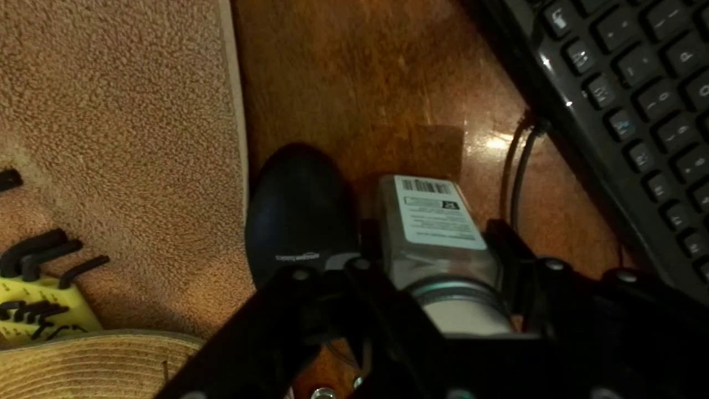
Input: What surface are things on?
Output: A brown wooden tabletop, partly covered by a tan cloth
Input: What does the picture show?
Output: A gripper is over a clear container with a white label, with a black mouse, a keyboard, a tan cloth, a woven straw item and a yellow hex-key holder around it.
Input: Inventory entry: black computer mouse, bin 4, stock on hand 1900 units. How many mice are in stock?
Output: There are 1900 units in stock.
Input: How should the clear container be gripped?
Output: Hold it gently by its sides so that it doesn't get crushed or slip.
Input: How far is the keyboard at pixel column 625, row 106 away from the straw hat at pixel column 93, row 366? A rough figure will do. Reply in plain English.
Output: My estimate is 12 in.
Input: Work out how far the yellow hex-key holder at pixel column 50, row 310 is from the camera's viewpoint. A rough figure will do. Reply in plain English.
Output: That's 9 in.
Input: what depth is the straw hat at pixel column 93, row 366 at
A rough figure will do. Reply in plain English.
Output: About 9 in from the camera.
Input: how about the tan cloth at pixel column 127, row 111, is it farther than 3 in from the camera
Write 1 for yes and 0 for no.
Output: 1
